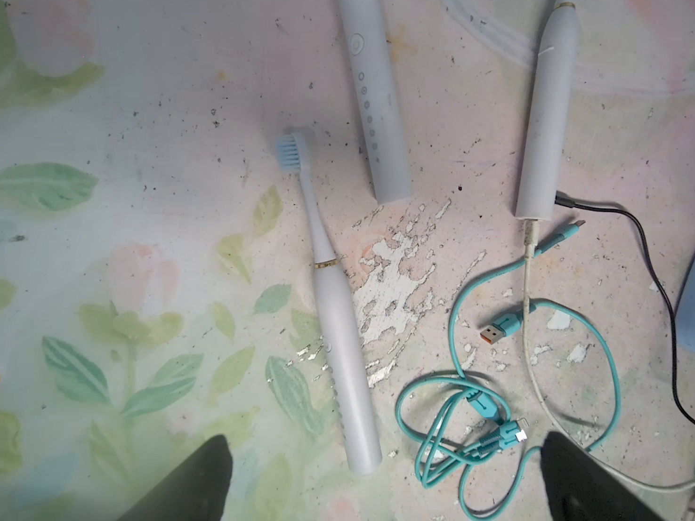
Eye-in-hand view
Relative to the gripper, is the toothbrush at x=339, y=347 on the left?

yes

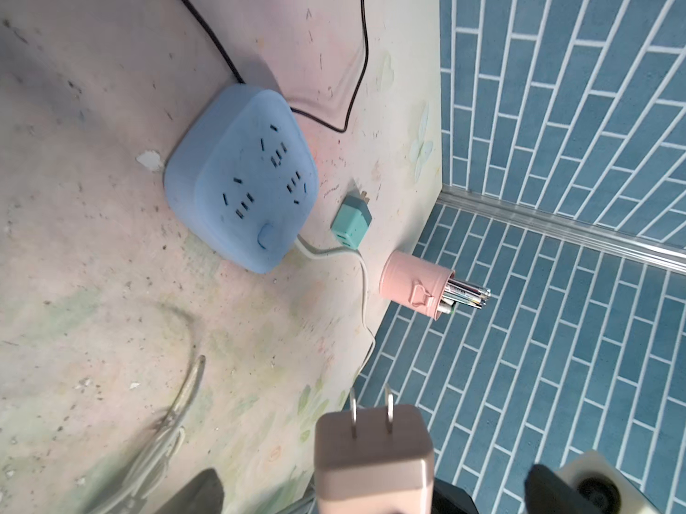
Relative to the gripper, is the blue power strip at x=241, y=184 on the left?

yes

